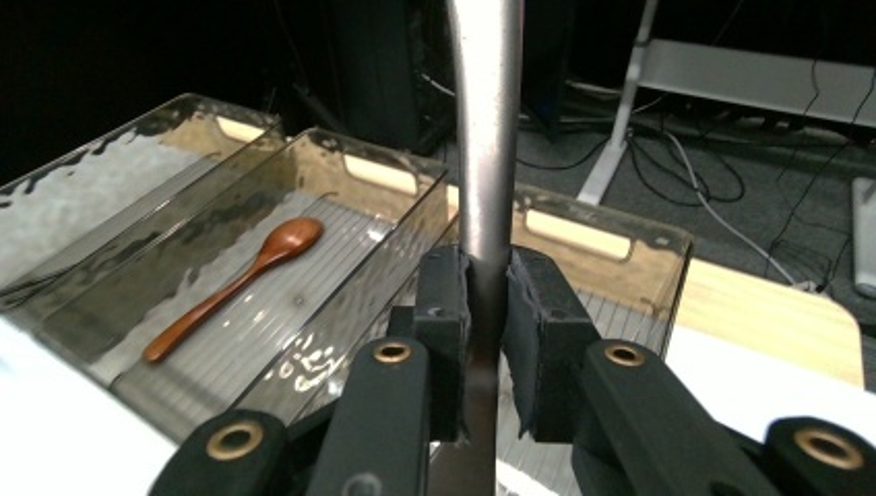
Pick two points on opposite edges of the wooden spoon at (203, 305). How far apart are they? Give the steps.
Actual size ~ 17.5 cm
Edge pixels: (142, 352), (317, 219)
Size in the image = sqrt((317 - 142)**2 + (352 - 219)**2) = 220 px
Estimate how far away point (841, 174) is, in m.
1.389
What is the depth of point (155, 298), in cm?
37.0
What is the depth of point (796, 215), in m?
1.290
